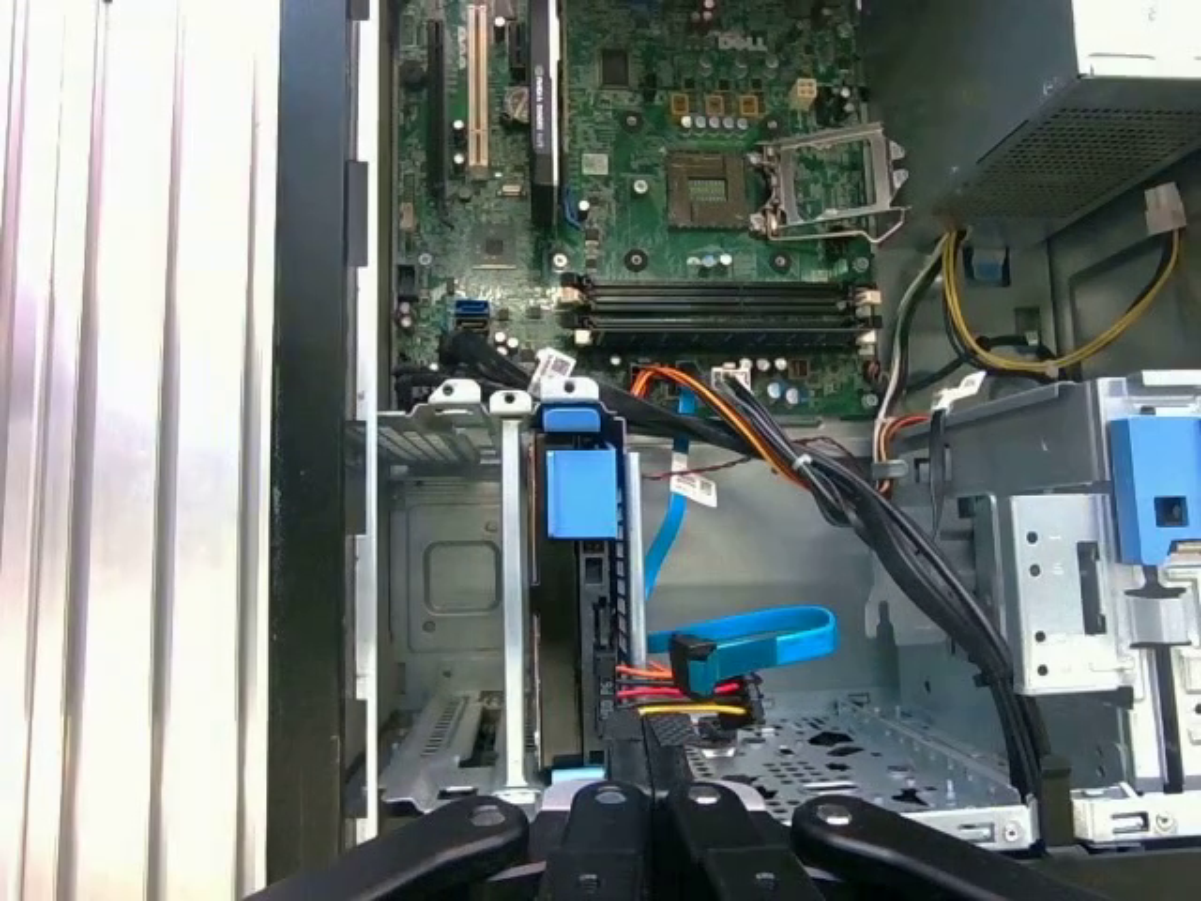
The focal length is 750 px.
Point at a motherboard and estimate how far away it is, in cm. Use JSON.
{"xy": [635, 179], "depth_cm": 38.2}
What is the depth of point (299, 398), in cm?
20.1
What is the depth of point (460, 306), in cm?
36.0
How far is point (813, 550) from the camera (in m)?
0.39
